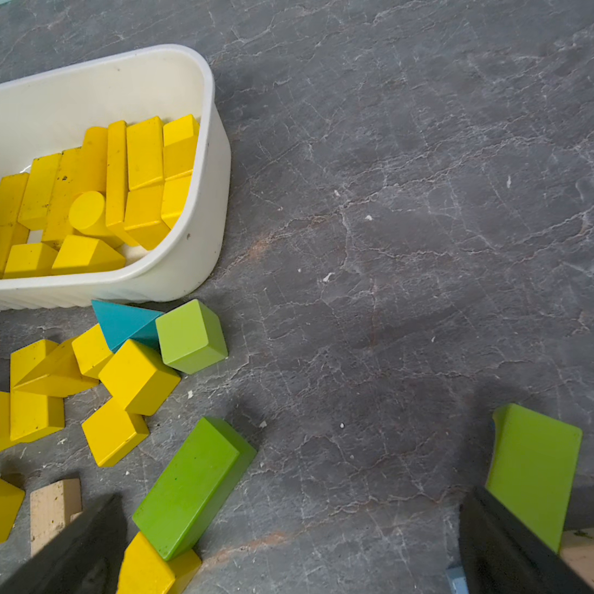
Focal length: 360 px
Would telling the robot to swing its gripper rightward in the camera frame send it toward it or away from it, with respect to the green block at (535,441)?
A) toward it
B) away from it
-> A)
If the green block at (535,441) were pushed a little toward the right edge of the frame, would it get farther from the centre?
A) yes
B) no
-> A)
